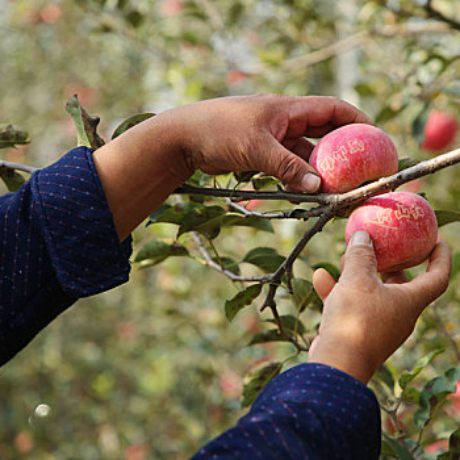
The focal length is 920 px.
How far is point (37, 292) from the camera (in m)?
0.811
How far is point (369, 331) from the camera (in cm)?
72.4
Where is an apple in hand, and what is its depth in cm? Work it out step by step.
Position in the image: (354, 157)
Opposite edges: (313, 167), (394, 146)
Size in the image = √((394 - 313)² + (167 - 146)²) = 84 px
Actual size ≈ 7.7 cm
Distance = focal length × actual size / size in the image = 920 × 7.7 / 84 = 84.3 cm
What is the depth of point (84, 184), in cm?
80.8
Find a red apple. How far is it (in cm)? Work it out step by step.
Position in the image: (396, 229)
Opposite edges: (354, 210), (434, 245)
Size in the image = √((434 - 354)² + (245 - 210)²) = 87 px
Actual size ≈ 7.9 cm
Distance = focal length × actual size / size in the image = 920 × 7.9 / 87 = 83.5 cm
